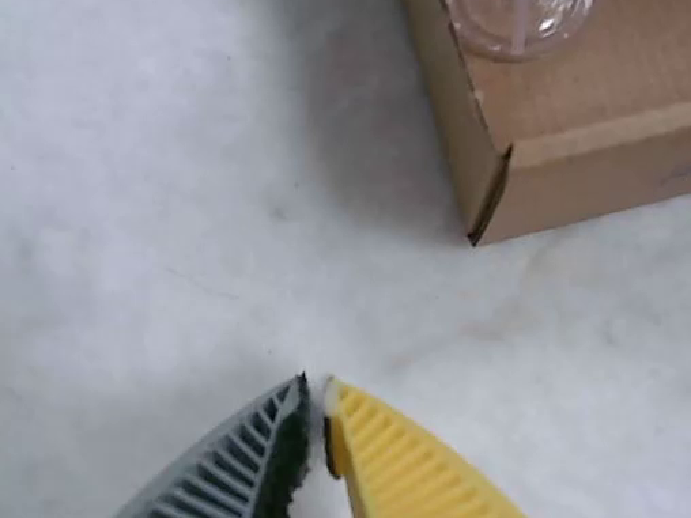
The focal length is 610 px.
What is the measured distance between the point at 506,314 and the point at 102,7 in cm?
14.9

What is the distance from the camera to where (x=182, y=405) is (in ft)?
0.520

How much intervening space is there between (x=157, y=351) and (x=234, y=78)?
0.081m

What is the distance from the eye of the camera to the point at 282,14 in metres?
0.183

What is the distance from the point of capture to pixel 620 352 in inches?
6.02

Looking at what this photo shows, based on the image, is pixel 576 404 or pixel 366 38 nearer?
pixel 576 404

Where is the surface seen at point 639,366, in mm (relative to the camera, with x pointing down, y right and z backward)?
(27, 73, -152)

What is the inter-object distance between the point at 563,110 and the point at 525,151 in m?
0.070

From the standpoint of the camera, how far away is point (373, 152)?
17.1 centimetres

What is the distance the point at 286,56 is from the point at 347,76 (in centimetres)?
1.9

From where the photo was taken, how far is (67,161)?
177mm

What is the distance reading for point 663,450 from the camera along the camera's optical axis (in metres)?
0.147

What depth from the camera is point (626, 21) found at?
0.173m

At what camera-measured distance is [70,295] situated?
16.8cm

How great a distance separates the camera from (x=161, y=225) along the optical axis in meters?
0.171

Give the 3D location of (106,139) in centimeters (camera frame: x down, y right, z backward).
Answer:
(-3.4, -6.8, -17.8)

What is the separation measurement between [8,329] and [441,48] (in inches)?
5.26

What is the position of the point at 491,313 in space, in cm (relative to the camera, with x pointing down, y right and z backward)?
(1.4, 3.8, -15.8)

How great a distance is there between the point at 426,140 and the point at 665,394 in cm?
8.9
